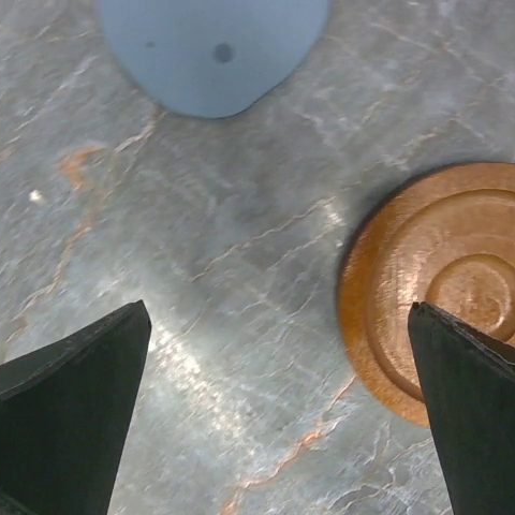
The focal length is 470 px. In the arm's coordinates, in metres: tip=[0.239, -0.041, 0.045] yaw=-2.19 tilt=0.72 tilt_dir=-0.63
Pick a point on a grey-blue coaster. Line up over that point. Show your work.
Grey-blue coaster: at (206, 53)
Spot straight below the gripper: (277, 284)
Offset right in the image ≈ -0.025 m
Offset up in the image ≈ 0.087 m
Image right, in the arm's axes = (cos(yaw), sin(yaw)) = (cos(-2.19), sin(-2.19)) = (-0.580, -0.814)
Image up, in the arm's axes = (-sin(yaw), cos(yaw)) = (0.814, -0.580)
Move = offset right * image right + offset up * image up = -0.025 * (-0.580, -0.814) + 0.087 * (0.814, -0.580) = (0.085, -0.030) m
Goal = tip + move = (0.239, -0.041) + (0.085, -0.030) = (0.324, -0.071) m
Distance to move = sqrt(0.085^2 + (-0.030)^2) = 0.090 m
Lined up before the move (within 0.02 m)? 0.090 >= 0.02, so no
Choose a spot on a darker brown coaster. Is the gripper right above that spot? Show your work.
Darker brown coaster: at (484, 244)
Spot straight below the gripper: (277, 284)
Offset right in the image ≈ 0.079 m
Offset up in the image ≈ 0.018 m
Image right, in the arm's axes = (cos(yaw), sin(yaw)) = (cos(-2.19), sin(-2.19)) = (-0.580, -0.814)
Image up, in the arm's axes = (-sin(yaw), cos(yaw)) = (0.814, -0.580)
Move = offset right * image right + offset up * image up = 0.079 * (-0.580, -0.814) + 0.018 * (0.814, -0.580) = (-0.031, -0.075) m
Goal = tip + move = (0.239, -0.041) + (-0.031, -0.075) = (0.208, -0.116) m
Distance to move = sqrt((-0.031)^2 + (-0.075)^2) = 0.081 m
Lined up (within 0.02 m)? 0.081 >= 0.02, so no
